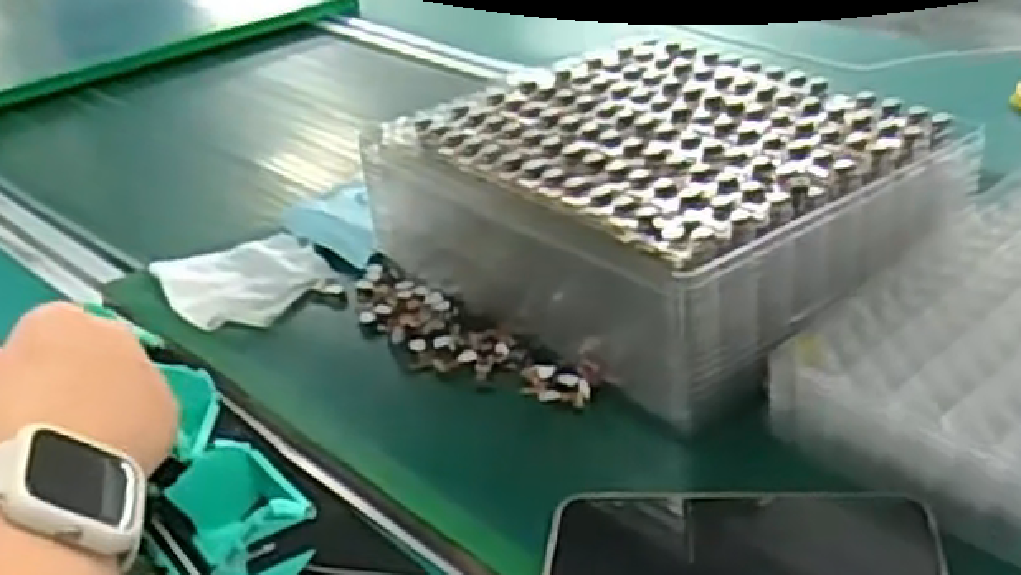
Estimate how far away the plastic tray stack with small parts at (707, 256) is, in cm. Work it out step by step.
Edges: (364, 178), (979, 178)
Physical span ≈ 36.1 cm
Apparent span = 979 - 364 = 615 px
Focal length ≈ 1210 px
Depth = focal length × physical span / apparent span = 1210 × 36.1 / 615 = 71.0 cm
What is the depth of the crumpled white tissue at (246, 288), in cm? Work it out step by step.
Edges: (168, 305), (332, 267)
Physical span ≈ 10.4 cm
Apparent span = √((332 - 168)² + (305 - 267)²) = 168 px
Depth = focal length × physical span / apparent span = 1210 × 10.4 / 168 = 74.9 cm
